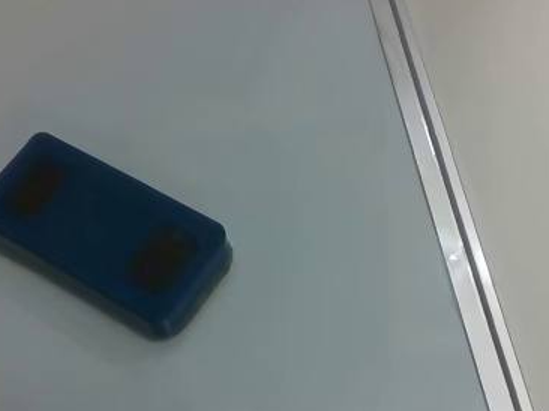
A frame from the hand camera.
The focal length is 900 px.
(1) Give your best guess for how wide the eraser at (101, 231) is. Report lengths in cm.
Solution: 5.6 centimetres
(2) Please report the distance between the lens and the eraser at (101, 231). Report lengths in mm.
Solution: 395 millimetres
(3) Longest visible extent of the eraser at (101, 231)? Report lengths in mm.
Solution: 113 millimetres
